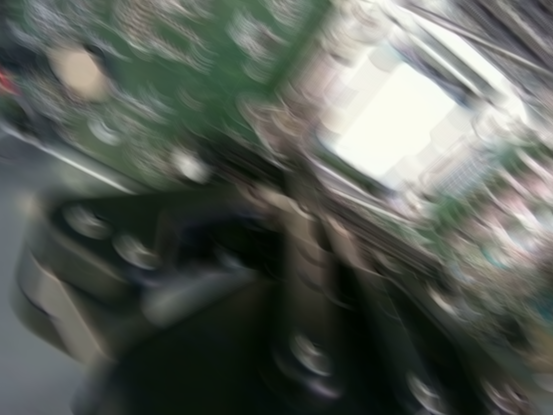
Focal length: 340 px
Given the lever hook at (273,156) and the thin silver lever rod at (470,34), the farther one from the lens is the lever hook.
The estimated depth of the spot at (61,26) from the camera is 12.9 cm.
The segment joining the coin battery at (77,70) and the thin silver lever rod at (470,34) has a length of 14.6 cm.
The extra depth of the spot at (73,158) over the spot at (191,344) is 9.5 cm.
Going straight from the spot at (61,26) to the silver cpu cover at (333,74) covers 10.4 cm.
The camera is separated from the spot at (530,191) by 15.0 cm.
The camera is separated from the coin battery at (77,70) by 13.2 cm.
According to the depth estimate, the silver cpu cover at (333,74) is 12.6 cm from the camera.
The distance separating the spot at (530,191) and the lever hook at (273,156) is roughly 11.5 cm.
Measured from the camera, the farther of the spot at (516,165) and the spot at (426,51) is the spot at (516,165).
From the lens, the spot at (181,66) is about 13.4 cm away.
